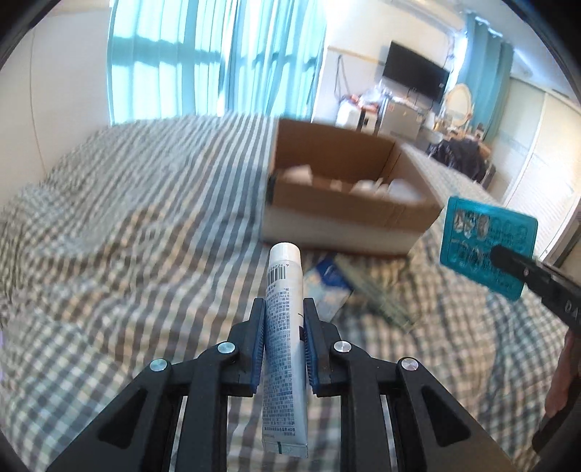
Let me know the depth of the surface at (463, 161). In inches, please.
38.2 in
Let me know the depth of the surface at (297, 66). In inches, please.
64.5 in
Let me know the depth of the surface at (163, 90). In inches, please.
33.1 in
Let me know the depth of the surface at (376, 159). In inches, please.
14.2 in
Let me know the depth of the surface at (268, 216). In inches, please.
9.5 in
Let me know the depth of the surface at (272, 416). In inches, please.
2.8 in
